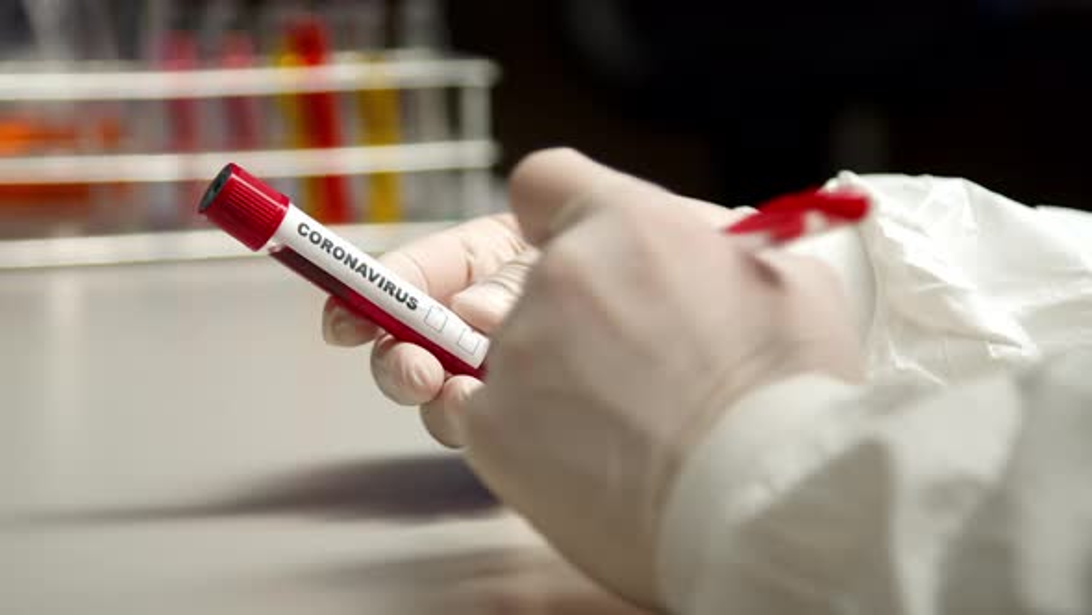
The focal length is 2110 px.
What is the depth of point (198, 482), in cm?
69.7
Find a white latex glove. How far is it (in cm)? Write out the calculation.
Position in the image: (620, 358)
Opposite edges: (502, 499), (735, 213)
Apparent span = √((735 − 502)² + (499 − 213)²) = 369 px
True span ≈ 8.9 cm
Distance from the camera = focal length × true span ÷ apparent span = 2110 × 8.9 ÷ 369 = 50.9 cm
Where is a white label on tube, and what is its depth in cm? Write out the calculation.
Position in the image: (380, 286)
Opposite edges: (284, 221), (483, 354)
Apparent span = √((483 − 284)² + (354 − 221)²) = 239 px
True span ≈ 7.2 cm
Distance from the camera = focal length × true span ÷ apparent span = 2110 × 7.2 ÷ 239 = 63.6 cm
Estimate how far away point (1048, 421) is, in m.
0.475
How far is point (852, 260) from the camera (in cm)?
63.2
